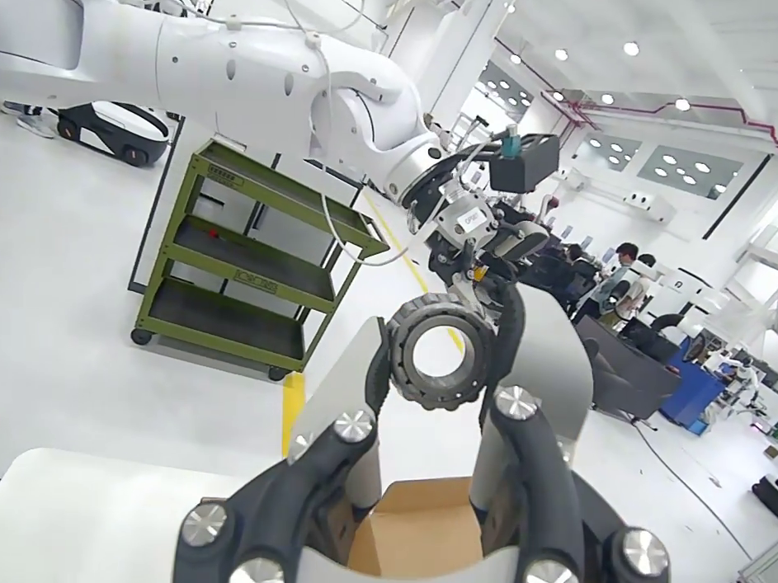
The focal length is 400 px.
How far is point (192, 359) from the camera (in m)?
1.50
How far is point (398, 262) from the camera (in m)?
3.61
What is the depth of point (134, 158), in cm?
255.4
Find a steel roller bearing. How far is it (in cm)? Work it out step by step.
Position in the image: (429, 312)
Opposite edges: (440, 293), (440, 408)
Span in pixels = 408 - 293 = 115 px
Actual span: about 3.7 cm
Depth = focal length * actual span / span in pixels = 400 * 3.7 / 115 = 12.9 cm
